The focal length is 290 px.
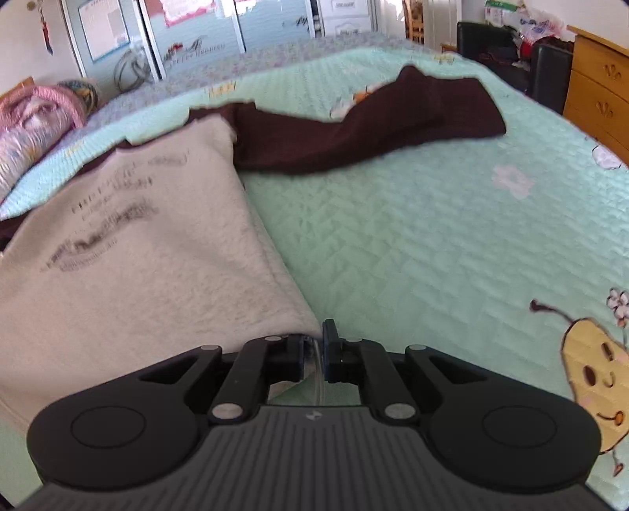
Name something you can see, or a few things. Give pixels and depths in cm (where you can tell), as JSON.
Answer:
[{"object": "mint quilted bedspread", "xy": [413, 235], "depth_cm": 21.0}, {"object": "wooden dresser", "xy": [597, 82]}]

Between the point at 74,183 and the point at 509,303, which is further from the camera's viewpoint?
the point at 74,183

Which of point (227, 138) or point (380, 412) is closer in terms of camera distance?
point (380, 412)

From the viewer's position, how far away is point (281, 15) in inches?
64.67

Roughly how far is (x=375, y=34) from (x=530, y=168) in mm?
1219

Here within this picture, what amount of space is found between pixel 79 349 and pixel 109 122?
99.3cm

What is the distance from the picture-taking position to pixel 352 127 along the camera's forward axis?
27.5cm

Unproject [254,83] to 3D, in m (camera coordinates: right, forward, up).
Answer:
(-0.150, 0.604, 0.417)

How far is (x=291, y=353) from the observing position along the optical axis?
0.09 m

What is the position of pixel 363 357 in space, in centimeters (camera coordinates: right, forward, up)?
(1.4, 8.5, -3.0)

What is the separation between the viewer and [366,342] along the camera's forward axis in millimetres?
96

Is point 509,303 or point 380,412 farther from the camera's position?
point 509,303

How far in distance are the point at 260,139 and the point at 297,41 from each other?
116.5 cm

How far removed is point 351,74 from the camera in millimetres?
533

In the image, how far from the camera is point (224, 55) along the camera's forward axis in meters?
1.80

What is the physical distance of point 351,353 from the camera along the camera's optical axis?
0.09m

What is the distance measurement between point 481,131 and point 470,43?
1.40 m

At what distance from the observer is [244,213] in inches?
8.91
